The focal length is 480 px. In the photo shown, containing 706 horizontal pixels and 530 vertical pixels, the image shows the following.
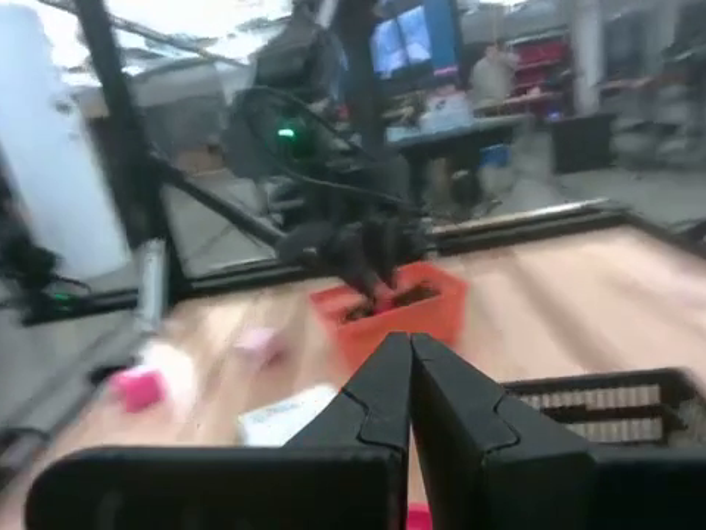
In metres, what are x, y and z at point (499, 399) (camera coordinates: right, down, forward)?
(0.022, 0.020, 0.071)

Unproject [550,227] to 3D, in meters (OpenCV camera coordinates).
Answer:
(0.317, -0.060, 0.753)

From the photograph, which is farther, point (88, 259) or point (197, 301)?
point (88, 259)

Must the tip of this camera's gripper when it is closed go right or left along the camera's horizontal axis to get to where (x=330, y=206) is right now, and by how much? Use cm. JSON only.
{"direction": "left", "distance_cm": 3.6}

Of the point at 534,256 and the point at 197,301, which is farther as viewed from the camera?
the point at 197,301

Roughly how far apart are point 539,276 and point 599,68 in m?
3.524

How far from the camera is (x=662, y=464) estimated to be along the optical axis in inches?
1.34

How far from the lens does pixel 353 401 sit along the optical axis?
0.233ft

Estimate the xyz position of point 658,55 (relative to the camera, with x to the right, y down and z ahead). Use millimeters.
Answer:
(2180, -1497, 3324)

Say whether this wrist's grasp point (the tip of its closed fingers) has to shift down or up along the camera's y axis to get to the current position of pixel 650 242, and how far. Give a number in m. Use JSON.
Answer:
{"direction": "up", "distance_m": 0.051}

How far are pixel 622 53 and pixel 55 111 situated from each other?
4.099 metres

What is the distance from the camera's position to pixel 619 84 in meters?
3.431

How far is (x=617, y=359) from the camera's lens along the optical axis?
16.33 inches

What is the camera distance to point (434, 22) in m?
1.075

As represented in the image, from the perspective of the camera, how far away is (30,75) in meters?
3.318

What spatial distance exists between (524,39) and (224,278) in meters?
3.437

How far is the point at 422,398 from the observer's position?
8.5cm

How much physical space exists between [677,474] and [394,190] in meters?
0.491

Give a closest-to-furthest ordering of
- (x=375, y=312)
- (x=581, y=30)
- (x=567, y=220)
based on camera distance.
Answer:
(x=375, y=312) → (x=567, y=220) → (x=581, y=30)

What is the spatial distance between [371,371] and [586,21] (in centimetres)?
406.7

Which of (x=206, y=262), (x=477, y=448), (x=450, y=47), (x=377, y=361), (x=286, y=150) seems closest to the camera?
(x=477, y=448)

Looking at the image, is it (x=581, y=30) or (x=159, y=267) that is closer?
(x=159, y=267)

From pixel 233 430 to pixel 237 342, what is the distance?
0.184 m

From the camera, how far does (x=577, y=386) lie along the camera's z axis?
314 mm

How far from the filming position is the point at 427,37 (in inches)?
43.28

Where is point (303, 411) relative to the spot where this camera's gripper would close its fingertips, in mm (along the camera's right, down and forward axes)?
(-55, 107, 300)

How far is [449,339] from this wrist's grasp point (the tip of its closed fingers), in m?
0.409
